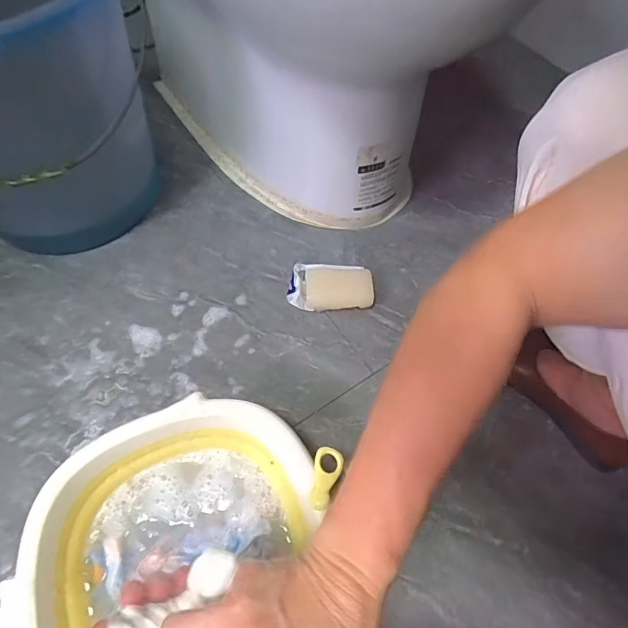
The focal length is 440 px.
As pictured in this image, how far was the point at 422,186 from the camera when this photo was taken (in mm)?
744

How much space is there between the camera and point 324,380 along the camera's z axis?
1.862 ft

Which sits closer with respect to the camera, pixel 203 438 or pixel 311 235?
pixel 203 438

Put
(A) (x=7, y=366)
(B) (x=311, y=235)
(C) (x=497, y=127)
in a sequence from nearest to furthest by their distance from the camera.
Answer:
(A) (x=7, y=366) < (B) (x=311, y=235) < (C) (x=497, y=127)

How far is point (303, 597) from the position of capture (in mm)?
240

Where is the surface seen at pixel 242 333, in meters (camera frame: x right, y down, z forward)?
(-0.097, 0.026, 0.594)

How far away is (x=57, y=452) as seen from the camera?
505mm

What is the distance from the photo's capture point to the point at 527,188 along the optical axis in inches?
11.99

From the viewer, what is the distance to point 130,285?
0.617 meters

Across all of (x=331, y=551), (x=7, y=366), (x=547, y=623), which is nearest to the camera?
(x=331, y=551)

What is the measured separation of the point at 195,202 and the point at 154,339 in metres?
0.241

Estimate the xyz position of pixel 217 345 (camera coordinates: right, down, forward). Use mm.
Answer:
(-128, 42, 581)

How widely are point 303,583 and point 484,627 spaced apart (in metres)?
0.316

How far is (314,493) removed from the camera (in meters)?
0.418

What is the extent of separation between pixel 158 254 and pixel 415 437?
51.4 centimetres

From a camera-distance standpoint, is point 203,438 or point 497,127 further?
point 497,127

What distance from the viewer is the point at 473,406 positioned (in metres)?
0.258

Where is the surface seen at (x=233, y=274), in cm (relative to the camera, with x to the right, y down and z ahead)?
(-11.7, -5.7, 64.1)

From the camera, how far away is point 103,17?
498 mm

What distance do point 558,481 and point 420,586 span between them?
20.8cm

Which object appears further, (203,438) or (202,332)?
(202,332)

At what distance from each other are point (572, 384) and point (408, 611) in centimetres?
29.6

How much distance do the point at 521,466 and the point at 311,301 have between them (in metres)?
0.331
